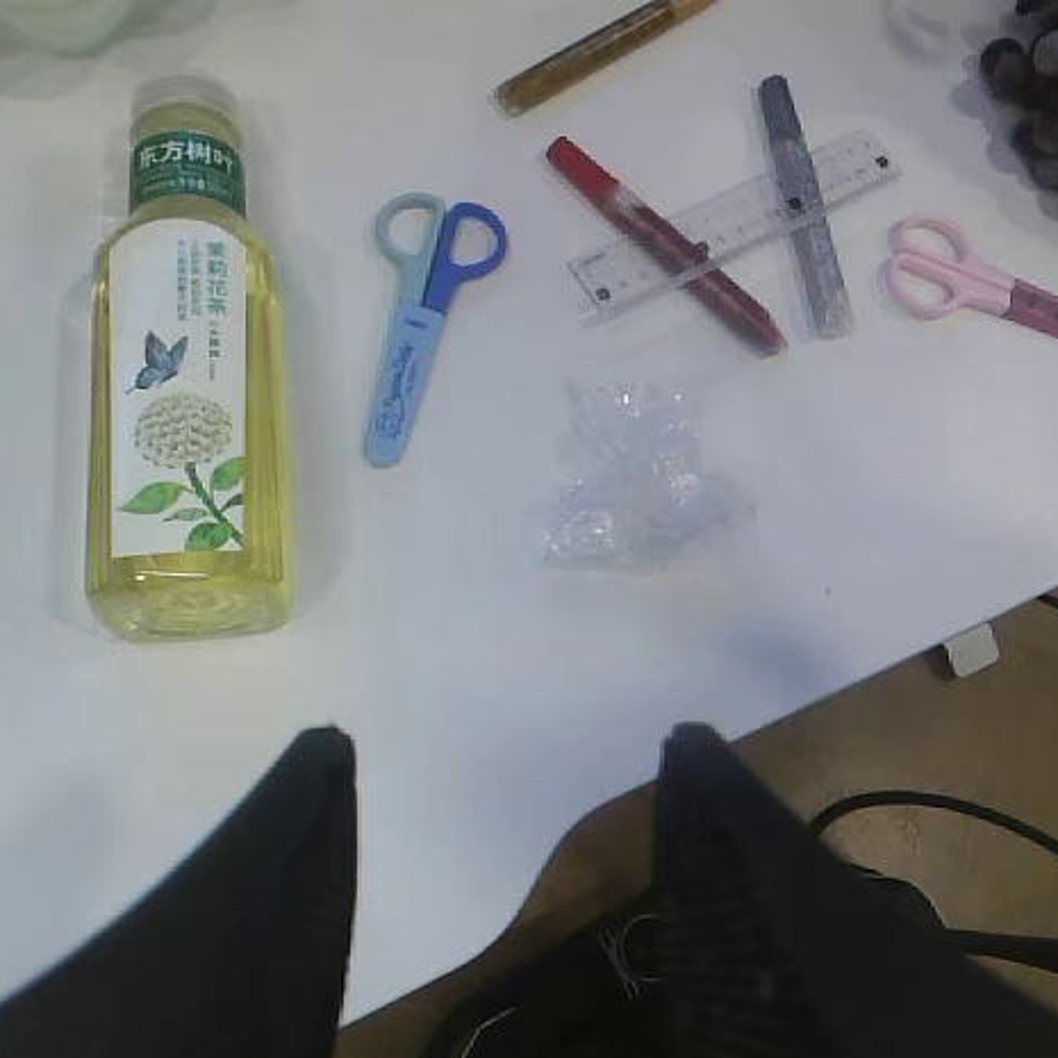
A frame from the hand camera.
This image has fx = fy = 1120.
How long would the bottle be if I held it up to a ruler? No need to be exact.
About 20 cm.

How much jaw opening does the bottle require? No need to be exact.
About 6 cm.

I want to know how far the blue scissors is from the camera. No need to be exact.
About 43 cm.

